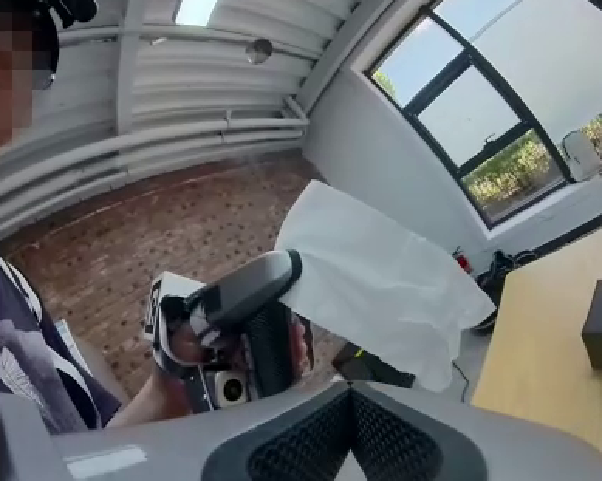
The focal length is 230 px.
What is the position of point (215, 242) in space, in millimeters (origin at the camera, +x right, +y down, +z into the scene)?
(-654, 7, 1814)

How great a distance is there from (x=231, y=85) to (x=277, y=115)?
2.615 feet

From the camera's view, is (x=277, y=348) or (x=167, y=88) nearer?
(x=277, y=348)

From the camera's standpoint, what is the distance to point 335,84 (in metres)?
2.317

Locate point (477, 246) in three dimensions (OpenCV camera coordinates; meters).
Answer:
(1.695, 0.033, 1.870)

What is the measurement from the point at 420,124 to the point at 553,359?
2466 millimetres

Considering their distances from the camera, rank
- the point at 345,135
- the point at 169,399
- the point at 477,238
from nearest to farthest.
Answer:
the point at 169,399, the point at 477,238, the point at 345,135

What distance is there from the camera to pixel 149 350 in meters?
1.252

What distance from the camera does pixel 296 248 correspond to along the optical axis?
5.96 inches

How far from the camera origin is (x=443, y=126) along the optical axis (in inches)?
76.66

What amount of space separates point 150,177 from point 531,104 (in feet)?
10.714

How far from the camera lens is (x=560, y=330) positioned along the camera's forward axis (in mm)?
229

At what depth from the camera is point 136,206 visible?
5.433 ft

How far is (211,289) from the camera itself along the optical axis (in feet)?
0.560

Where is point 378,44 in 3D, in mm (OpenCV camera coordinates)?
(667, -1991, 1911)

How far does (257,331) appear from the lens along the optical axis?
0.569 feet

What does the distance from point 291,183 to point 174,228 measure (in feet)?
4.205

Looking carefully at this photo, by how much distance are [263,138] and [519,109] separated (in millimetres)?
2423

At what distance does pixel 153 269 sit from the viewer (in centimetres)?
150.5

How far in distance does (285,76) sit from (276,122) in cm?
52.5

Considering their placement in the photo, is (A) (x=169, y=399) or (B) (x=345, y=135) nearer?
(A) (x=169, y=399)

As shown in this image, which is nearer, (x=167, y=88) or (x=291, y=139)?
(x=167, y=88)

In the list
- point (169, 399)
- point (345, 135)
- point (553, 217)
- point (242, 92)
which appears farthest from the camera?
point (345, 135)
